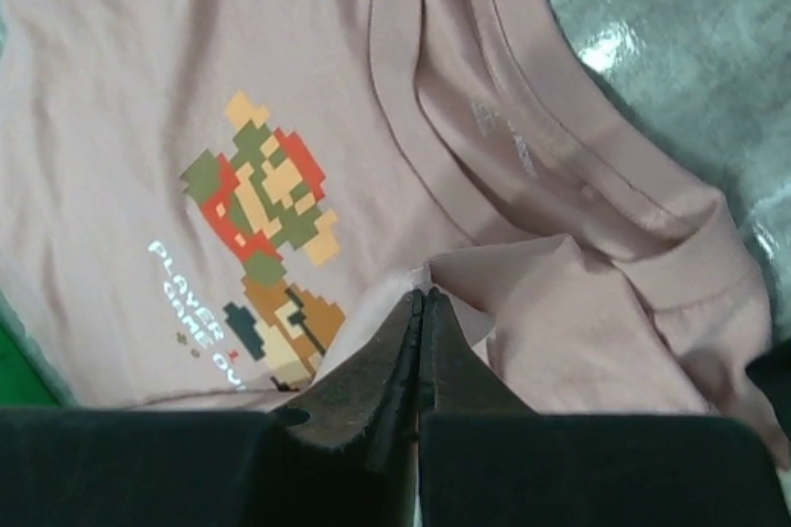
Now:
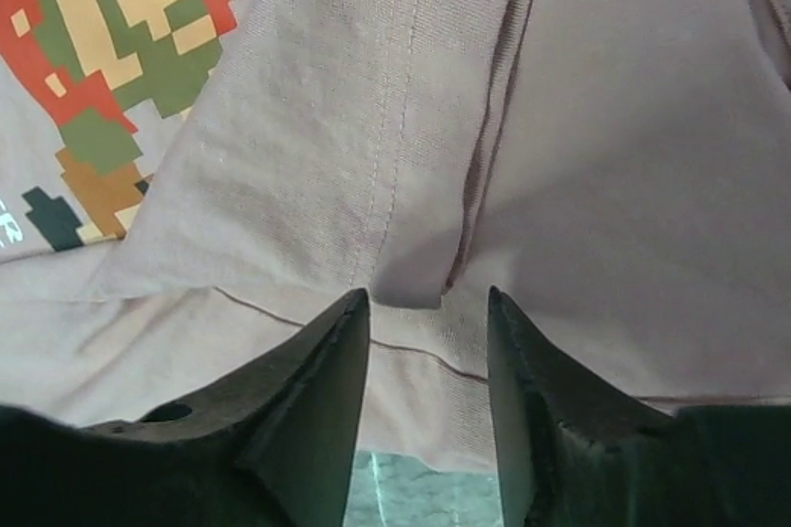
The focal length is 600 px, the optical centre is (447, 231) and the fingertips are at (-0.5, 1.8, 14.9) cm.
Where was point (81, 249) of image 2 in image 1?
[264, 348]
